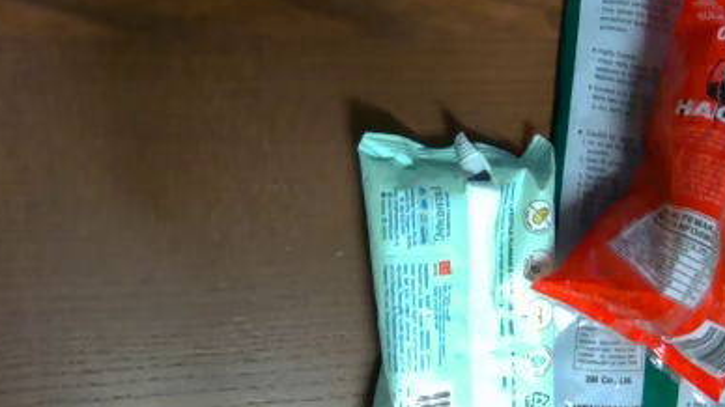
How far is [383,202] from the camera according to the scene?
0.710ft

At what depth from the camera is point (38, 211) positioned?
0.213 meters

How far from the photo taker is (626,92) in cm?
25.1

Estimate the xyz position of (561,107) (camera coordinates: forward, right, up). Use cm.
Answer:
(25.0, 8.2, 3.9)

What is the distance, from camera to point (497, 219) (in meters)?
0.224

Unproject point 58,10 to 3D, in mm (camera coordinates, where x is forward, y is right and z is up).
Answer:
(214, -101, 64)

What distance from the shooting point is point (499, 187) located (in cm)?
22.4

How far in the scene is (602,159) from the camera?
249 millimetres

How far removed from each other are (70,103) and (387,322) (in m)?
0.133

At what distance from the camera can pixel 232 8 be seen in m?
0.227

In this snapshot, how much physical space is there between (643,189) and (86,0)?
0.214 meters

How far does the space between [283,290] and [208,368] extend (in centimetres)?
4.0

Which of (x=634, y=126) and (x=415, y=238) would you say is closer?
(x=415, y=238)

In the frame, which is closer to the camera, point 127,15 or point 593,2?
point 127,15

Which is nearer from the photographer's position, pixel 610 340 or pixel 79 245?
pixel 79 245

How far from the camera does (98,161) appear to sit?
21.7 cm

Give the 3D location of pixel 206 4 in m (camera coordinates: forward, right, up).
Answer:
(0.224, -0.055, 0.070)

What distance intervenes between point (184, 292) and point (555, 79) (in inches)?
6.79

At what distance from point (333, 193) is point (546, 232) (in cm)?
8.3

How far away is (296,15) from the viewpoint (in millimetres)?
232

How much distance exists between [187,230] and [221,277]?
0.021 metres
